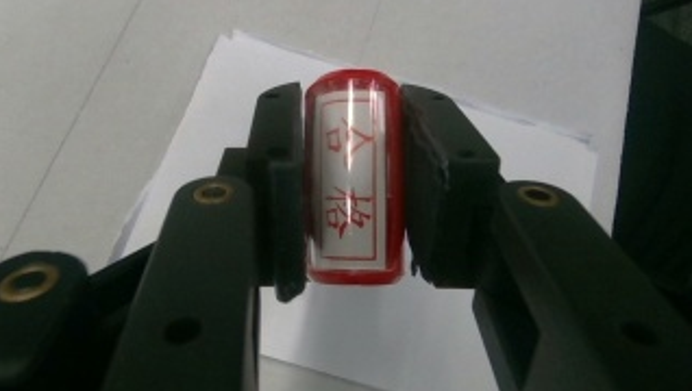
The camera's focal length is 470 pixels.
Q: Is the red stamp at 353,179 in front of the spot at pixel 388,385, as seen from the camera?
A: Yes
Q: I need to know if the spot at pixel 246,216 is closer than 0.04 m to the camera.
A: No
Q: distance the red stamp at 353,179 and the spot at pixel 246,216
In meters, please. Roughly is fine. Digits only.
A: 0.03
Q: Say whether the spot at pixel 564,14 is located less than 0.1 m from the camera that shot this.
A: No
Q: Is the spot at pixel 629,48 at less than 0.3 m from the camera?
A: Yes
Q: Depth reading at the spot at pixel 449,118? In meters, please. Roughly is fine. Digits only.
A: 0.10
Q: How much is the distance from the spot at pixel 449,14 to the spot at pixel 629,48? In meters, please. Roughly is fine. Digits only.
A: 0.08
